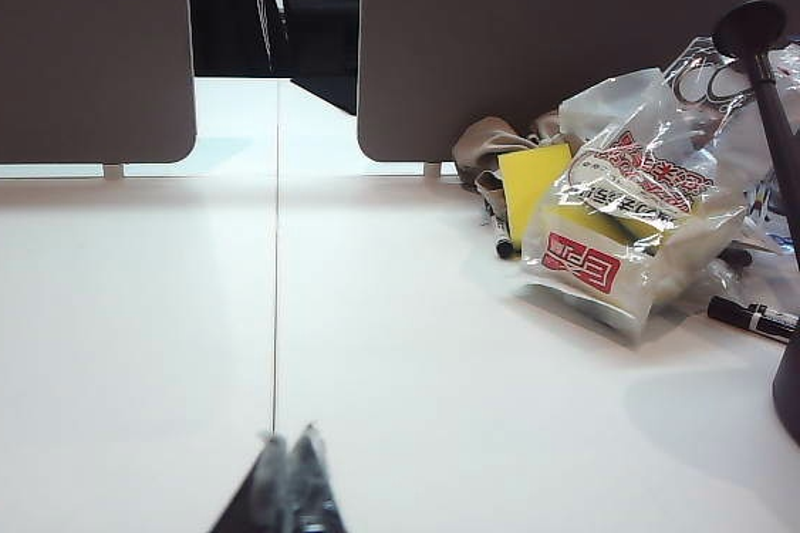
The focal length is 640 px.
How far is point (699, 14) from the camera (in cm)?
76.7
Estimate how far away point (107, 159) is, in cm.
78.4
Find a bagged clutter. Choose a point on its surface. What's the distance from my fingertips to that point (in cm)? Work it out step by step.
Where the fingertips would meet: at (293, 441), depth: about 9.6 cm
Bagged clutter: at (647, 205), depth: about 50.7 cm
Ahead = object depth - fingertip depth = 50.7 - 9.6 = 41.1 cm
Right of the fingertips: about 23.8 cm
Down from the fingertips: about -2.5 cm
Total distance = sqrt(ahead^2 + right^2 + down^2) = sqrt(41.1^2 + 23.8^2 + (-2.5)^2) = 47.6 cm
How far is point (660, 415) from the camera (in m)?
0.402
